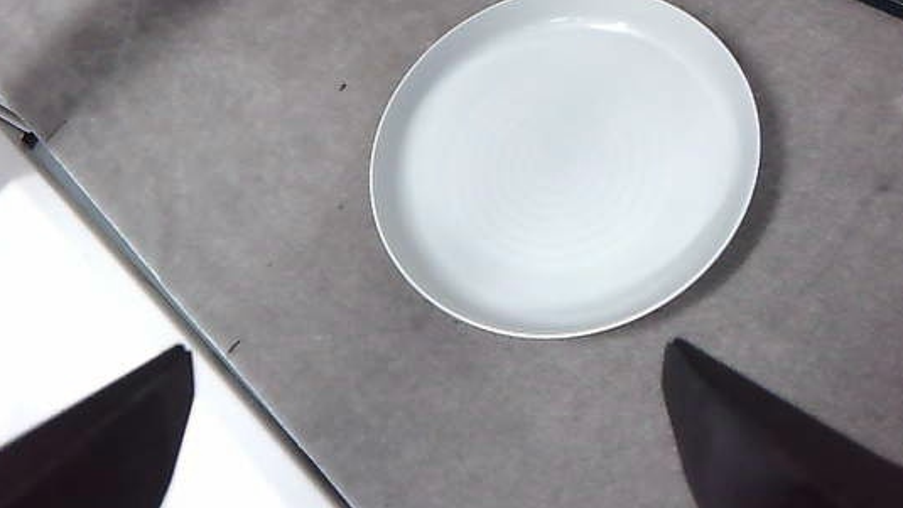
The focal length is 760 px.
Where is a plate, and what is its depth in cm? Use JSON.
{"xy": [567, 152], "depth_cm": 37.5}
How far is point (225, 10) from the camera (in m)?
0.507
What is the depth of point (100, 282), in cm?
44.7
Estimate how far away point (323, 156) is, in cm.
43.0
